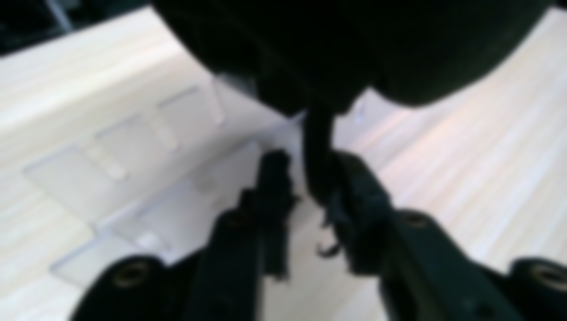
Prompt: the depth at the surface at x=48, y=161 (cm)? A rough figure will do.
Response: roughly 15 centimetres

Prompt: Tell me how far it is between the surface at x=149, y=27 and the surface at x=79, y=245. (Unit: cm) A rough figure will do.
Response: roughly 30 centimetres

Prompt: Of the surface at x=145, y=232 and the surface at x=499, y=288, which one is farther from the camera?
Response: the surface at x=145, y=232

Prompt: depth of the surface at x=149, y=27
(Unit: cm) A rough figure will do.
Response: roughly 38 centimetres

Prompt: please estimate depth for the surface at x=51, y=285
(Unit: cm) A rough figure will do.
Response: roughly 18 centimetres

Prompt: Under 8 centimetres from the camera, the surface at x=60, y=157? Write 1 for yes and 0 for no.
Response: 0

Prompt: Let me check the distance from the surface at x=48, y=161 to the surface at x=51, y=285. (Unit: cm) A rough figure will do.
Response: roughly 9 centimetres

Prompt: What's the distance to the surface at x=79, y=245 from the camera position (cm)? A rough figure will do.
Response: roughly 20 centimetres

